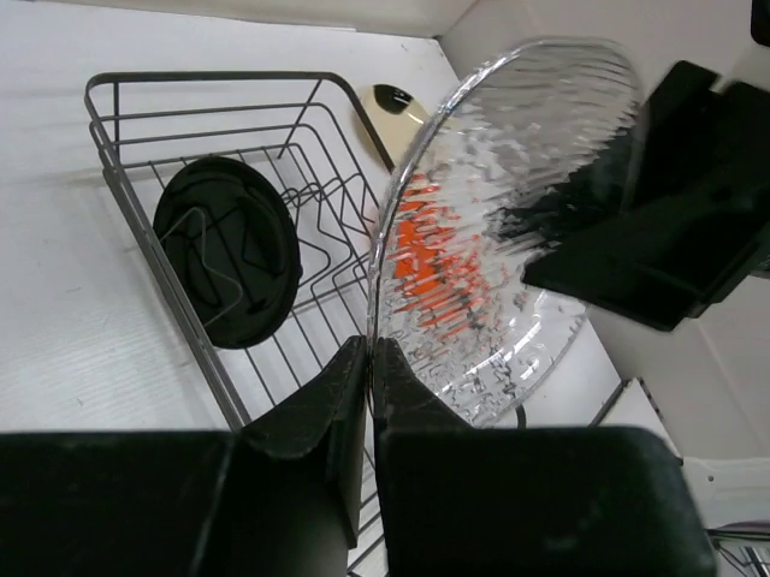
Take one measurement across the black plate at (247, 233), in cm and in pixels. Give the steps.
Physical size ≈ 14.3 cm
Edge pixels: (192, 163), (276, 329)
Size in the image = √((276 - 192)² + (329 - 163)²) = 186 px
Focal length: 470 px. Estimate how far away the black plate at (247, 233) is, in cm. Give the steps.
Distance = focal length × physical size / size in the image = 470 × 14.3 / 186 = 36.1 cm
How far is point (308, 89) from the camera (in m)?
0.603
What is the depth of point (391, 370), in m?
0.110
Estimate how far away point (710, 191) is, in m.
0.186
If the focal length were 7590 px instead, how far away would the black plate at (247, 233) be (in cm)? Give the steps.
Distance = focal length × physical size / size in the image = 7590 × 14.3 / 186 = 583.5 cm
